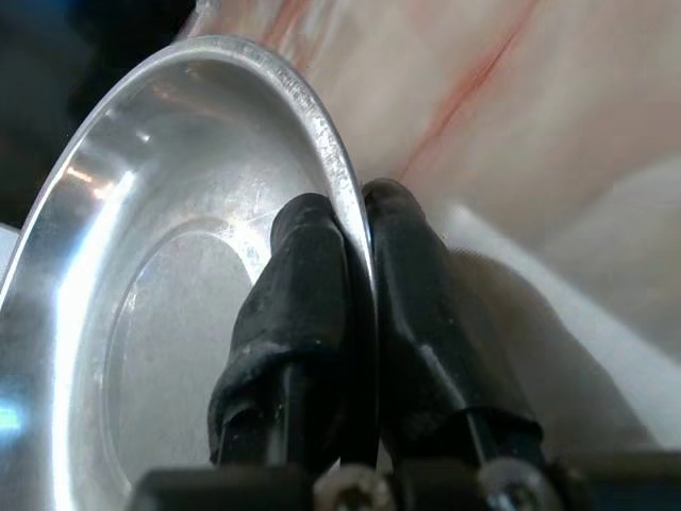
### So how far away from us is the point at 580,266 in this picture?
3.5 inches.

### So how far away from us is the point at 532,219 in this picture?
4.1 inches.

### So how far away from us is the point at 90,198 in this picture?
7.5 inches.

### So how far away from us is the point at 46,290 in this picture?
7.8 inches.

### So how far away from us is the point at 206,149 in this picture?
6.2 inches.

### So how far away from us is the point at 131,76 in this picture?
5.9 inches.

